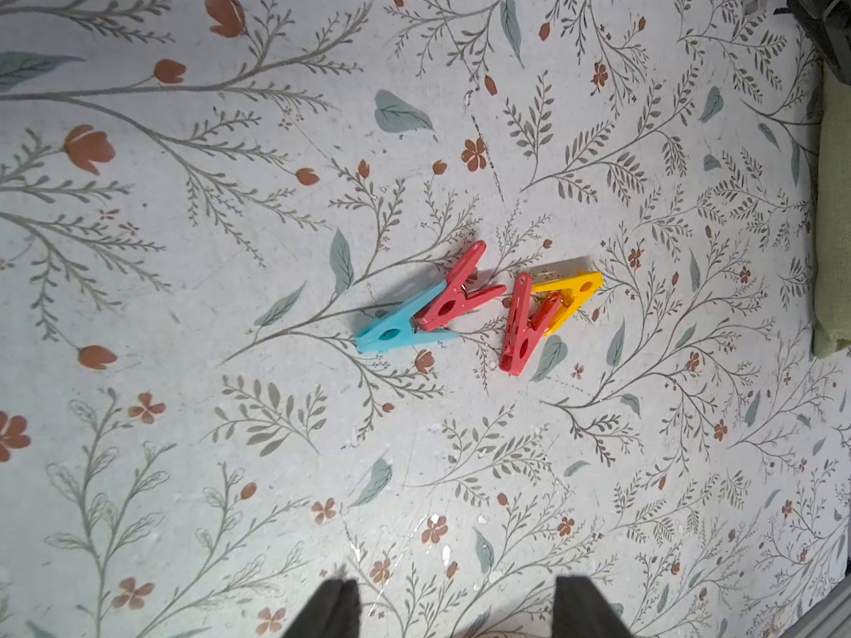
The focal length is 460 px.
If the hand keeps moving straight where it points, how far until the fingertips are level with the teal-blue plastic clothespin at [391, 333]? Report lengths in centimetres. 15.0 cm.
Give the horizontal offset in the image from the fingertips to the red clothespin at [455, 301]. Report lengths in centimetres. Left by 0.6 cm.
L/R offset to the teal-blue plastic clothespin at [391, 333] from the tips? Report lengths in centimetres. Left by 3.9 cm.
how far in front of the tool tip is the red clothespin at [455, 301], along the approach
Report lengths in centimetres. 16.8 cm.
